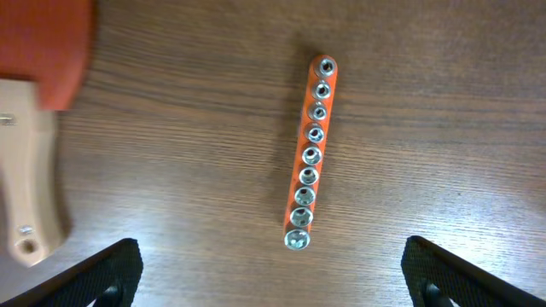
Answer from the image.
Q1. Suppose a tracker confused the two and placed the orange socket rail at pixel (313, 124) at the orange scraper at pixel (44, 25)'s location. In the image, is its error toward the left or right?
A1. Left

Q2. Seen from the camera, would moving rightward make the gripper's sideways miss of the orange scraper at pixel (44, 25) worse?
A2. Yes

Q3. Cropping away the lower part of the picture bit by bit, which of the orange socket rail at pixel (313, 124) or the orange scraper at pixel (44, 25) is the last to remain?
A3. The orange scraper

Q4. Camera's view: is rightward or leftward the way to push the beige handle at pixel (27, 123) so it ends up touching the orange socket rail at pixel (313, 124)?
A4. Rightward

